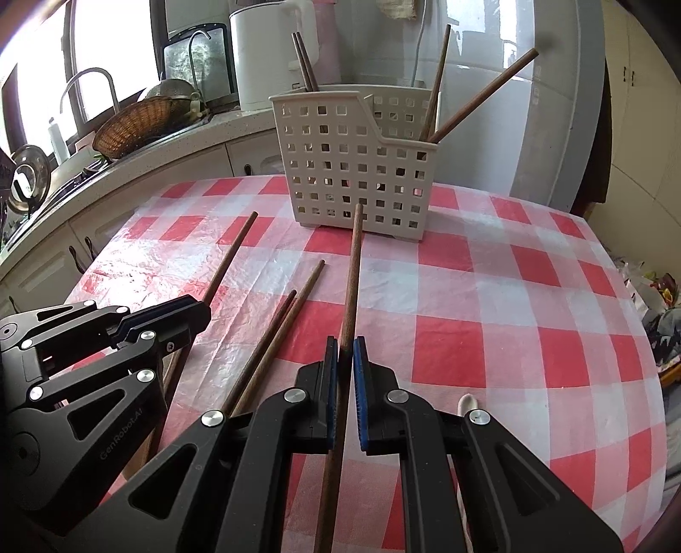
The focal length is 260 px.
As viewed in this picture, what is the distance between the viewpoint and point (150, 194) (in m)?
0.427

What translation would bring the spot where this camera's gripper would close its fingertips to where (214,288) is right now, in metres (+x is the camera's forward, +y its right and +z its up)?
(0.023, -0.082, 0.032)

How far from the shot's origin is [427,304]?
0.207 metres

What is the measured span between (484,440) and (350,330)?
8.0 centimetres

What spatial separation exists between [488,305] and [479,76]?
1.409 feet

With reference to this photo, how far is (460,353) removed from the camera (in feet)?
0.571

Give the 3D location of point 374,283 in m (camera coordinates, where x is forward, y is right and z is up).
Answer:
(0.226, 0.028, -0.002)

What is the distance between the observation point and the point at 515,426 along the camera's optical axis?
13.0 centimetres

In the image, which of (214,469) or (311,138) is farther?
(311,138)

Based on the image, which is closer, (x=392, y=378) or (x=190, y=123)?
(x=392, y=378)

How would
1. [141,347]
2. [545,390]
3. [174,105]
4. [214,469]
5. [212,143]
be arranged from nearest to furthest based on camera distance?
[214,469] → [141,347] → [545,390] → [212,143] → [174,105]

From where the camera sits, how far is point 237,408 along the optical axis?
0.490ft

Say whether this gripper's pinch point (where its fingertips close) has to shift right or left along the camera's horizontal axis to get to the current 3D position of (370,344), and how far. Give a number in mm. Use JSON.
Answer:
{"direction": "right", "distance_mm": 20}

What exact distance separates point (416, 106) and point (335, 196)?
5.12 inches

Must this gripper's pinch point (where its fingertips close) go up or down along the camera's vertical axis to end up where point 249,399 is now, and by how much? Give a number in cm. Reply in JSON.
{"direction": "down", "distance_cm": 4.3}

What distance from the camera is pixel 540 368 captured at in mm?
155

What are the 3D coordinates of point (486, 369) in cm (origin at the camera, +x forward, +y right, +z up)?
(16.3, 10.5, -6.4)

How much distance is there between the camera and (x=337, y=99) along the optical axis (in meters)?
0.173

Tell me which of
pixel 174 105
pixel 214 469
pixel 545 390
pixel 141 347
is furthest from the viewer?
pixel 174 105

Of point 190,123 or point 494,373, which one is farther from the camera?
point 190,123

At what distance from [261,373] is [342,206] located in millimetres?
171

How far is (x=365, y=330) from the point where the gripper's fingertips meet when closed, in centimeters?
6.7

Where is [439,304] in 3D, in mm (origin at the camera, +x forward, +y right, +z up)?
(205, 79, -19)

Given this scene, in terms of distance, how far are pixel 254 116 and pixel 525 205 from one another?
0.493 m

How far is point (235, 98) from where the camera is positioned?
19.45 inches

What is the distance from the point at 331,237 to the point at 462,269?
0.135 meters

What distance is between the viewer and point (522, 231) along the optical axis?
10.72 inches
